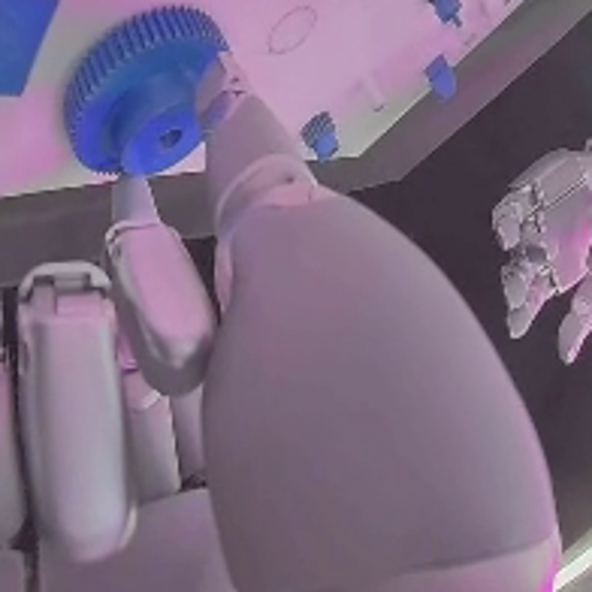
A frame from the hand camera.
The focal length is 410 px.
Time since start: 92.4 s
### How far away does the blue block at [7, 1] sit from the point where this was shot (centimeters)?
4.8

### State how much farther from the camera the point at [354, 143] is than the point at [424, 19]. [centimeters]
14.9

### Find the distance between the point at [83, 1] and the gear at [143, 98]. [centimeters]
2.9

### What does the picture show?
A robot hand pinches a large blue gear over a pale surface with smaller blue parts, while another robot hand is visible at the right.

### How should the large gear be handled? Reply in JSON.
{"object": "large blue gear", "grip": "pinch the hub between thumb and finger", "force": "gentle", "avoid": "pressing on the teeth"}

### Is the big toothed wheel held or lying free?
Held between robot fingers

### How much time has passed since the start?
92.4 s

### In this picture, how far from the camera is the gear at [143, 98] (centimeters)?
10.7

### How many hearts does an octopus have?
Three

